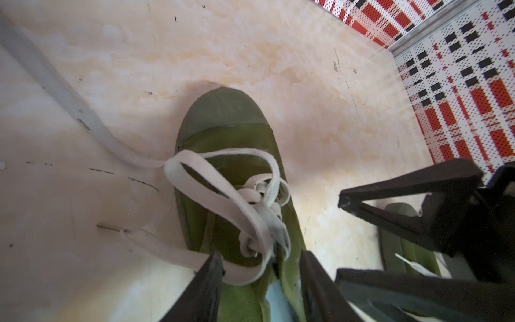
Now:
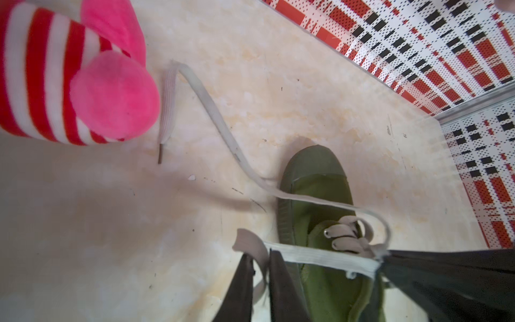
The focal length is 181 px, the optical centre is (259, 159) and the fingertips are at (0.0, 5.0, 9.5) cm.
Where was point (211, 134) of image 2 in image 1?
[34, 93]
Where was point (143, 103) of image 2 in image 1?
out of view
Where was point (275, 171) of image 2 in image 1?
[170, 134]
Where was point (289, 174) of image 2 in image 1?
[179, 133]
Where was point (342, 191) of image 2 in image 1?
[263, 143]
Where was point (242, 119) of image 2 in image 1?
[102, 65]
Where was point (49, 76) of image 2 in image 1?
out of view
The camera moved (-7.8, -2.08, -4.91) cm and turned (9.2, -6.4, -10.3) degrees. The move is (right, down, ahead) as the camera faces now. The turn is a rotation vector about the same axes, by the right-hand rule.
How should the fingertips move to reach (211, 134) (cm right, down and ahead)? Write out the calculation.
Match in image 1: (34, 93)
Lens distortion: small
Corrected for the turn = (34, 93) rotated by (-9.2, 6.4, 10.3) degrees = (99, 99)
Parallax in x = 99 − 211 = -112 px
Pixels from centre = 99 − 259 = -160 px
Depth = (focal length × move right − pixels from centre × move ahead) / parallax = (181 × (-7.8) − (-160) × (-4.91)) / (-112) = (-1411.8 − 785.6) / (-112) = -2197.4 / (-112) = 19.6 cm
Right of the camera ≈ -5.3 cm
Down from the camera ≈ -2.5 cm
From the fingertips = (right, down, depth) − fingertips = (-5.3, -2.5, 19.6) − (0.0, 5.0, 9.5) = (-5.3, -7.5, 10.1) cm
Between the fingers? no
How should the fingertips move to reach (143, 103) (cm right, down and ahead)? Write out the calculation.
Match in image 1: out of view, so can't triangulate
Depth by eye ≈ 9.6 cm
Right of the camera ≈ -6.2 cm
Down from the camera ≈ -2.8 cm
From the fingertips = (right, down, depth) − fingertips = (-6.2, -2.8, 9.6) − (0.0, 5.0, 9.5) = (-6.2, -7.8, 0.1) cm
Between the fingers? no
